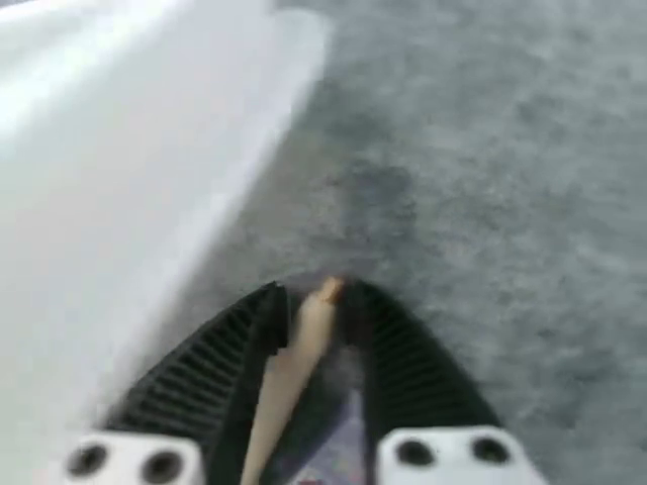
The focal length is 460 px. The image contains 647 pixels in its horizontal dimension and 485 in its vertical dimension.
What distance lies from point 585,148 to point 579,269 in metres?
0.028

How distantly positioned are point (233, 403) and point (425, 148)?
0.070 m

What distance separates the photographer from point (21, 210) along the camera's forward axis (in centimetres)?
12.3

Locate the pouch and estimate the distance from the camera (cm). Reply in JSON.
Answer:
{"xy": [131, 152], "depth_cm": 11.8}

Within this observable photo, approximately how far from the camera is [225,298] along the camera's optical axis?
123mm

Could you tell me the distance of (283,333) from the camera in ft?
0.399

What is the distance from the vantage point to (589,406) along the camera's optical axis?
0.380 ft

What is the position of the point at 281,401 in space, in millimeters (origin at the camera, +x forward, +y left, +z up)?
(125, 9, -45)

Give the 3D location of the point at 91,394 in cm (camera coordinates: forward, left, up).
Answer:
(13.0, 6.4, -4.5)

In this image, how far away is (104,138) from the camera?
4.67 inches

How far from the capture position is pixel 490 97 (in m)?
0.103

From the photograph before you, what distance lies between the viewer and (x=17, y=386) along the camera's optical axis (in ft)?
0.439

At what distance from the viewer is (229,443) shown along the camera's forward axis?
0.087m

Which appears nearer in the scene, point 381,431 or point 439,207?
point 381,431

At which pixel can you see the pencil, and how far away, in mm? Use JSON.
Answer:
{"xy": [303, 338], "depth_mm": 120}

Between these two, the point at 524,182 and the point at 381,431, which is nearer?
the point at 381,431

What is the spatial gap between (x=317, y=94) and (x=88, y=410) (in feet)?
0.353
